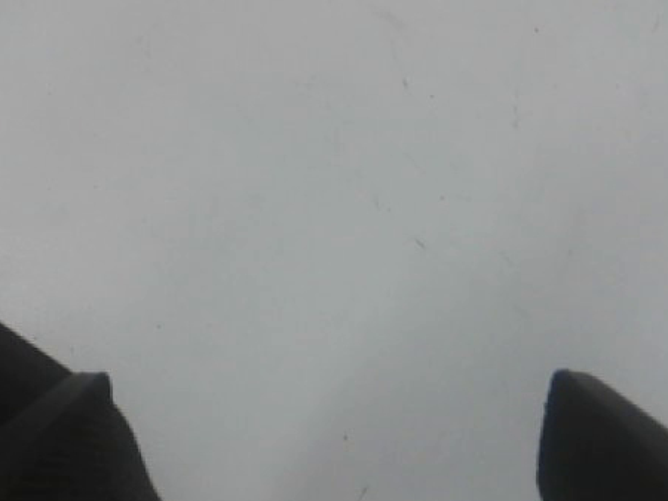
In this picture, how far from the camera is point (198,442)? Answer in a sentence.

The z-distance from the camera to point (198,442) is 13.1 inches.

what depth is point (664,75) at
Answer in a sentence.

Looking through the camera, point (664,75) is about 15.4 inches away.

Between point (664,75) and point (385,82), what's the distance? Answer in a sentence.

Going straight from point (664,75) to point (385,82) covers 5.9 inches.

Point (499,469): less than 30 inches from camera? Return a boolean.

true

Is point (103,305) less than 6 inches from the camera? Return a boolean.

false

